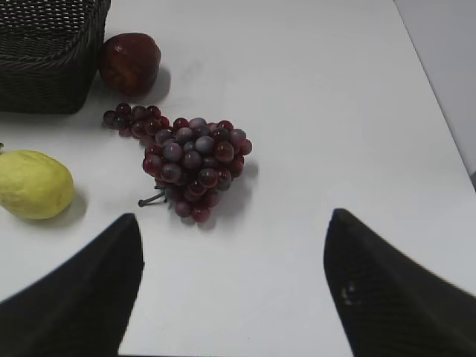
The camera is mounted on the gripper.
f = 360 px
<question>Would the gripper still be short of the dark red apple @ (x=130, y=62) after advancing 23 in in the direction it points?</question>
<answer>No.</answer>
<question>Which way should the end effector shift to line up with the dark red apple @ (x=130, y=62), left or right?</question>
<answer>Left.</answer>
